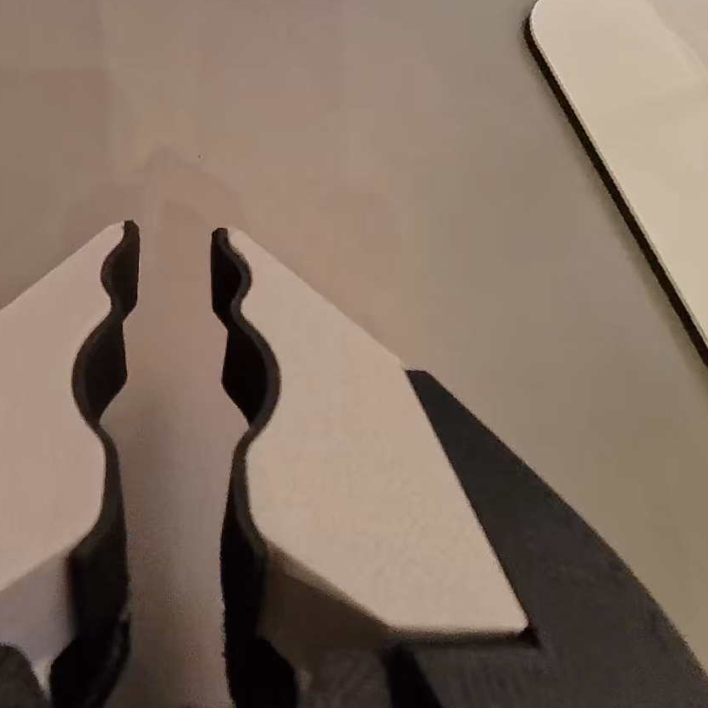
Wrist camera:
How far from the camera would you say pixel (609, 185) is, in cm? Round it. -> About 27 centimetres
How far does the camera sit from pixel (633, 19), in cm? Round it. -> About 31 centimetres
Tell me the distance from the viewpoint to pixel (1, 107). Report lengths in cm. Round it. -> About 18 centimetres
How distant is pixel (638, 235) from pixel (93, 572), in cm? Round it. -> About 23 centimetres
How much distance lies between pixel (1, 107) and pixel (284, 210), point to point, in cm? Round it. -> About 9 centimetres
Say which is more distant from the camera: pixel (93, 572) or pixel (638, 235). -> Pixel (638, 235)
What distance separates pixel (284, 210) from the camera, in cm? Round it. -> About 21 centimetres
